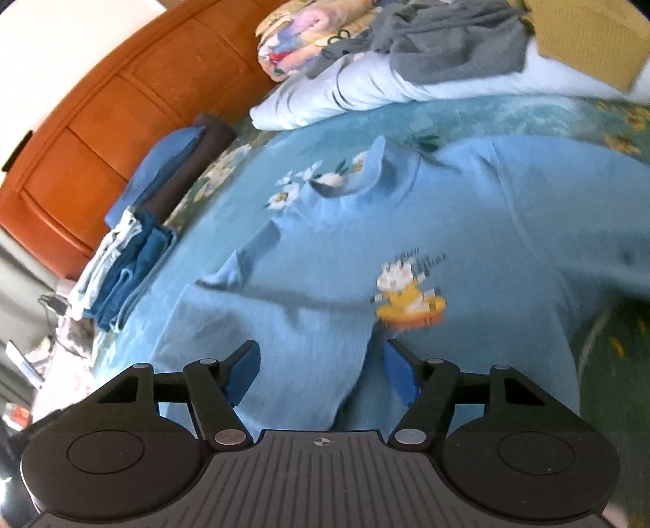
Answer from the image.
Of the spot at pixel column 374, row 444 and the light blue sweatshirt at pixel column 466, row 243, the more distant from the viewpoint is the light blue sweatshirt at pixel column 466, row 243.
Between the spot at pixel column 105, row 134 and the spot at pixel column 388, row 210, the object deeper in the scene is the spot at pixel column 105, row 134.
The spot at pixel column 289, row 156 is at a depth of 18.1 inches.
